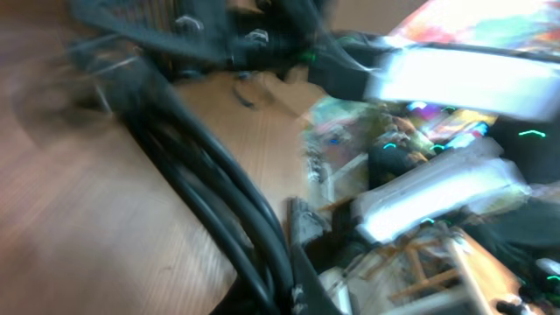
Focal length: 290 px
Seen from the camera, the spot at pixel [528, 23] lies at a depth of 2084 mm.
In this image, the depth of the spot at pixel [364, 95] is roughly 291 mm.
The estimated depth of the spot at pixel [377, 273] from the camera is 2301 mm.
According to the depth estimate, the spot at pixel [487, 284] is 1289 mm from the camera.
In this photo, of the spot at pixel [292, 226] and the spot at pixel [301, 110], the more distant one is the spot at pixel [301, 110].
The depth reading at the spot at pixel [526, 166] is 316 mm.
